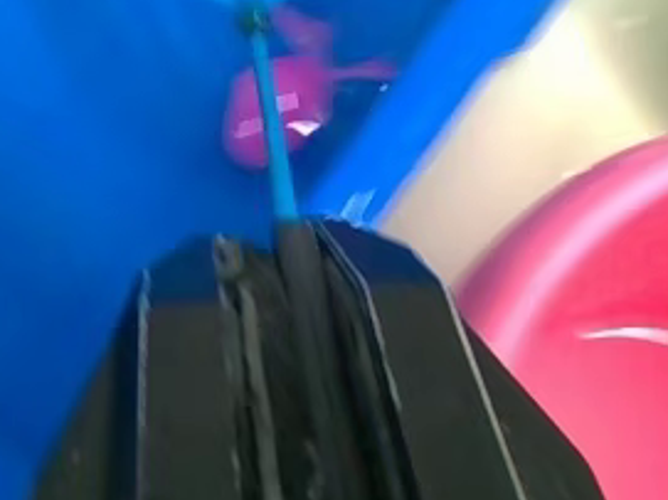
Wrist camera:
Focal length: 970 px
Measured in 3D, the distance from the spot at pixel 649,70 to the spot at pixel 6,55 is 14.7 centimetres.
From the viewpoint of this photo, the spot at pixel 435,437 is 6.3 centimetres away.
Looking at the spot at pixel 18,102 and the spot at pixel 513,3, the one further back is the spot at pixel 18,102.
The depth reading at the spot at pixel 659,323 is 19.5 centimetres.
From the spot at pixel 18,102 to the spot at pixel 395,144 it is 10.0 centimetres.
